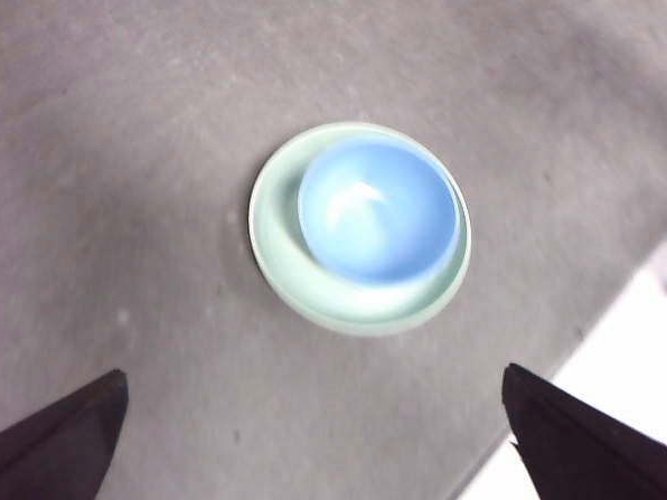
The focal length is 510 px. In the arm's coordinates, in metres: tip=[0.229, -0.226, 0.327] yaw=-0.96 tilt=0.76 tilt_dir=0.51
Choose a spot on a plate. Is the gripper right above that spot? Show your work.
Plate: at (274, 242)
Where the gripper would land: (281, 446)
Offset right in the image: about -0.011 m
Offset up in the image: about 0.168 m
Image right, in the arm's axes = (cos(yaw), sin(yaw)) = (cos(-0.96), sin(-0.96)) = (0.574, -0.819)
Image up, in the arm's axes = (-sin(yaw), cos(yaw)) = (0.819, 0.574)
Move = offset right * image right + offset up * image up = -0.011 * (0.574, -0.819) + 0.168 * (0.819, 0.574) = (0.131, 0.105) m
Target = tip + move = (0.229, -0.226) + (0.131, 0.105) = (0.360, -0.121) m
Length of the move = sqrt(0.131^2 + 0.105^2) = 0.168 m
Lined up (within 0.02 m)? 0.168 >= 0.02, so no
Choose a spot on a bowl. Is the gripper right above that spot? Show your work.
Bowl: at (377, 211)
Where the gripper would land: (281, 446)
Offset right in the image: about 0.083 m
Offset up in the image: about 0.203 m
Image right, in the arm's axes = (cos(yaw), sin(yaw)) = (cos(-0.96), sin(-0.96)) = (0.574, -0.819)
Image up, in the arm's axes = (-sin(yaw), cos(yaw)) = (0.819, 0.574)
Move = offset right * image right + offset up * image up = 0.083 * (0.574, -0.819) + 0.203 * (0.819, 0.574) = (0.214, 0.049) m
Target = tip + move = (0.229, -0.226) + (0.214, 0.049) = (0.443, -0.177) m
Length of the move = sqrt(0.214^2 + 0.049^2) = 0.220 m
Lined up (within 0.02 m)? 0.220 >= 0.02, so no
